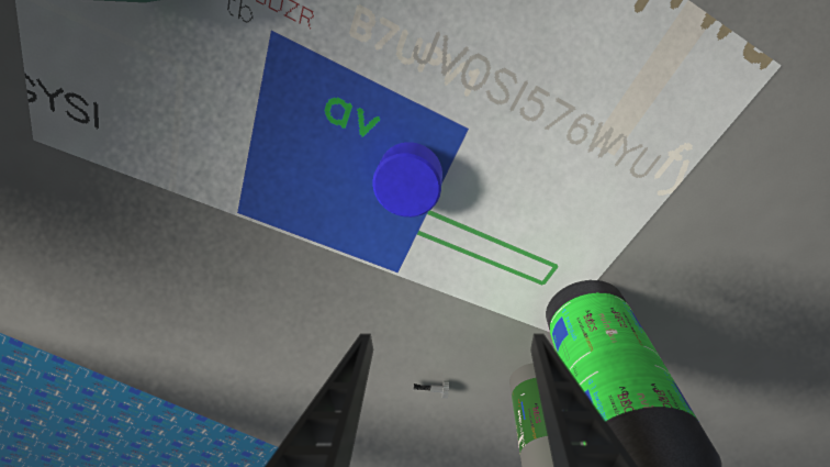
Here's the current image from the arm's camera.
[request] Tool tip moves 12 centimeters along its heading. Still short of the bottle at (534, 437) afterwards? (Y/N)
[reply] N
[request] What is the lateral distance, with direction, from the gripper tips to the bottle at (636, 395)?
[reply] Roughly 9.2 centimeters to the right.
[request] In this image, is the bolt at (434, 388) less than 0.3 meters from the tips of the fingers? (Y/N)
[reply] Y
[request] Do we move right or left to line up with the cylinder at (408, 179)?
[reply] left
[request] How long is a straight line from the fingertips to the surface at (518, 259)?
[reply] Roughly 13.6 centimeters.
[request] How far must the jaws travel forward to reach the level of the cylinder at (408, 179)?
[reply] 9.7 centimeters ahead.
